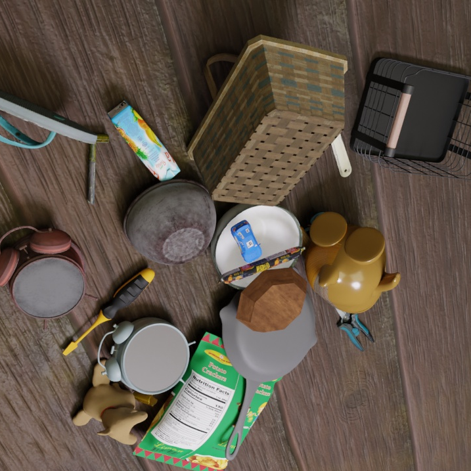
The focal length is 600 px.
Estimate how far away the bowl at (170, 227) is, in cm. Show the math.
Opposite edges: (123, 221), (216, 221)
True span ~ 14.0 cm
Span in pixels = 216 - 123 = 93 px
Depth = focal length * true span / span in pixels = 600 * 14.0 / 93 = 90.3 cm
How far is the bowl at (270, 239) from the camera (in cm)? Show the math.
Opposite edges: (217, 271), (292, 213)
True span ~ 15.4 cm
Span in pixels = sqrt((292 - 217)**2 + (271 - 213)**2) = 95 px
Depth = focal length * true span / span in pixels = 600 * 15.4 / 95 = 97.3 cm
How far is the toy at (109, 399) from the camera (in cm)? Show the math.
Opposite edges: (86, 394), (146, 419)
True span ~ 10.8 cm
Span in pixels = sqrt((146 - 86)**2 + (419 - 394)**2) = 65 px
Depth = focal length * true span / span in pixels = 600 * 10.8 / 65 = 99.7 cm
